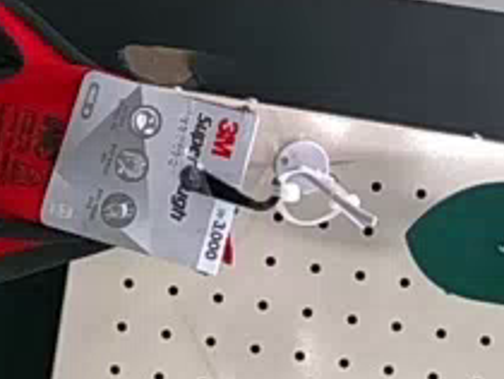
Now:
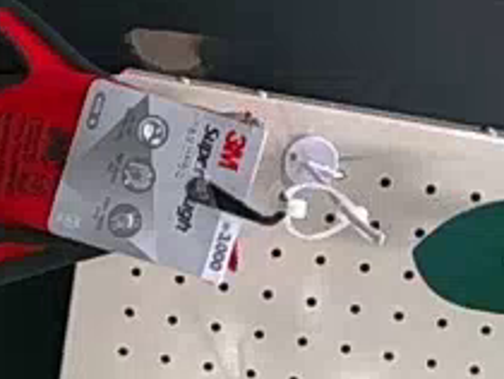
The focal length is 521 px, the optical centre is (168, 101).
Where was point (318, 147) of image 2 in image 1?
[309, 151]
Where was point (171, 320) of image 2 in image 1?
[165, 334]
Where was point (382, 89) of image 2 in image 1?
[369, 101]
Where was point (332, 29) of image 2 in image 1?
[318, 43]
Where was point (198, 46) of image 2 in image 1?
[189, 61]
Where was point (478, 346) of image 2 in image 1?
[479, 358]
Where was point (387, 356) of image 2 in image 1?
[387, 370]
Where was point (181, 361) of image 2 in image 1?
[175, 378]
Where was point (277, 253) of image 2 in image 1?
[271, 261]
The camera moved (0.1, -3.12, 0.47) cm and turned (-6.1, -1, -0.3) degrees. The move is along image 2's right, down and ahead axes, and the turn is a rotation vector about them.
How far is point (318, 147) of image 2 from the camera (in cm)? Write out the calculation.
In image 1: (309, 151)
Lens distortion: small
Corrected for the turn = (309, 151) rotated by (6.1, 1, 0.3) degrees = (318, 96)
Shift in y = 96 - 147 = -51 px
Pixels from centre = 96 - 101 = -5 px
Depth = (focal length · move down - pixels from centre · move ahead) / shift = (521 · (-3.12) - (-5) · 0.47) / (-51) = (-1625.52 - (-2.35)) / (-51) = -1623.17 / (-51) = 31.8 cm
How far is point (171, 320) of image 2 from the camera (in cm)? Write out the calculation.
In image 1: (165, 334)
Lens distortion: small
Corrected for the turn = (165, 334) rotated by (6.1, 1, 0.3) degrees = (173, 270)
Shift in y = 270 - 320 = -50 px
Pixels from centre = 270 - 101 = 169 px
Depth = (focal length · move down - pixels from centre · move ahead) / shift = (521 · (-3.12) - 169 · 0.47) / (-50) = (-1625.52 - 79.43) / (-50) = -1704.95 / (-50) = 34.1 cm
